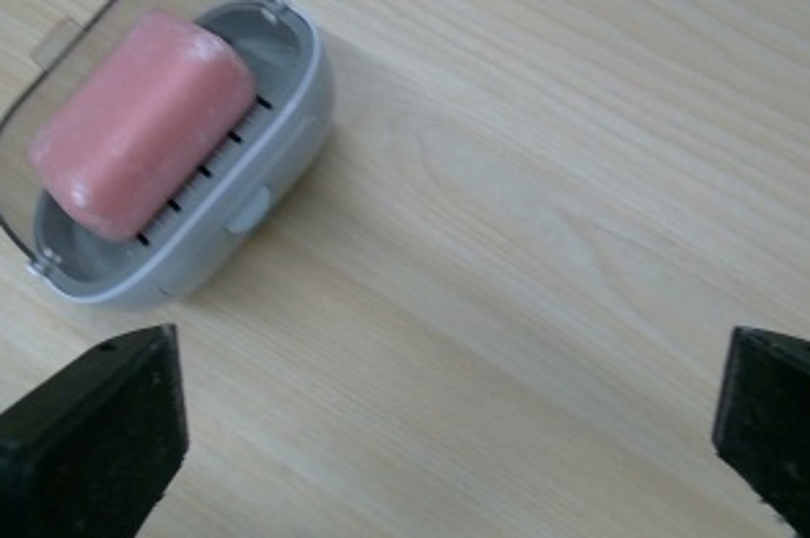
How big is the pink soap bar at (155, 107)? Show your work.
True size ~ 7.7 cm
Edge pixels: (65, 208), (218, 39)
Apparent size = sqrt((218 - 65)**2 + (208 - 39)**2) = 228 px
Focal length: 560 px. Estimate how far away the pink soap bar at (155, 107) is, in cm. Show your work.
Depth = focal length * true size / apparent size = 560 * 7.7 / 228 = 18.9 cm
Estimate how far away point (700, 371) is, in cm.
23.0
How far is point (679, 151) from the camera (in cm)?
23.9
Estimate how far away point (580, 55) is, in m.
0.24
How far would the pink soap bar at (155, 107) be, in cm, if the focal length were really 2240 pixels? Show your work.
Depth = focal length * true size / apparent size = 2240 * 7.7 / 228 = 75.6 cm
